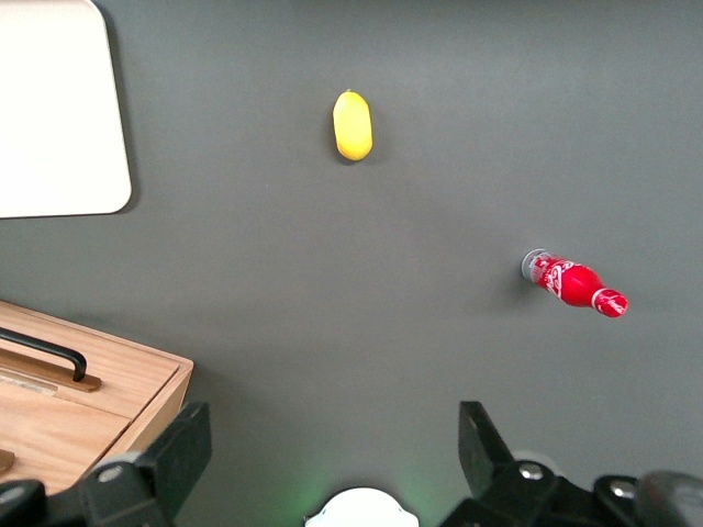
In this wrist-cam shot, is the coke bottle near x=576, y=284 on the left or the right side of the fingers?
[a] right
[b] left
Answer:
a
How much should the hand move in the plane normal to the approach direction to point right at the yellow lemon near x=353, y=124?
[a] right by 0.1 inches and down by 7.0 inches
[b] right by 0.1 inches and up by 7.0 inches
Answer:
b
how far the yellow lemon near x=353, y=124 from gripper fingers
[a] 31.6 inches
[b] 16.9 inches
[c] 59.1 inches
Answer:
b
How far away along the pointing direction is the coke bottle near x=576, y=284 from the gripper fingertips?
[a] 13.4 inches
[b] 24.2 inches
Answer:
a
